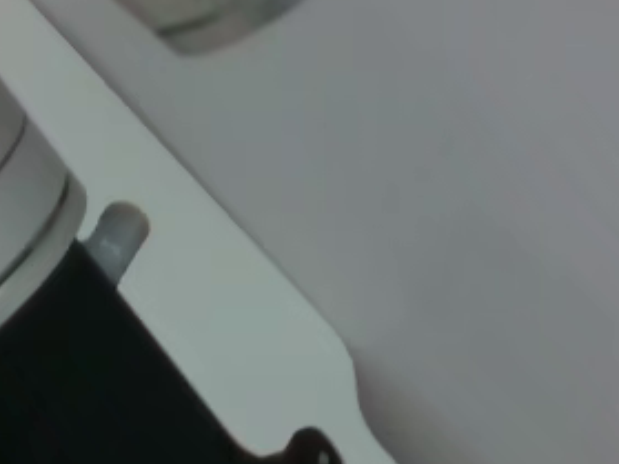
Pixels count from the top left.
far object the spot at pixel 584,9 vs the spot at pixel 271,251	the spot at pixel 271,251
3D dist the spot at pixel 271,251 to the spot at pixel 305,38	0.105 m
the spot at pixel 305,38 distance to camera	0.532 m
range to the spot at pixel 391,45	0.493 m
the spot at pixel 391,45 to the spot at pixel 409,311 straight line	0.104 m
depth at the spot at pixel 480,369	0.500 m
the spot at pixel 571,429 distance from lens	0.469 m
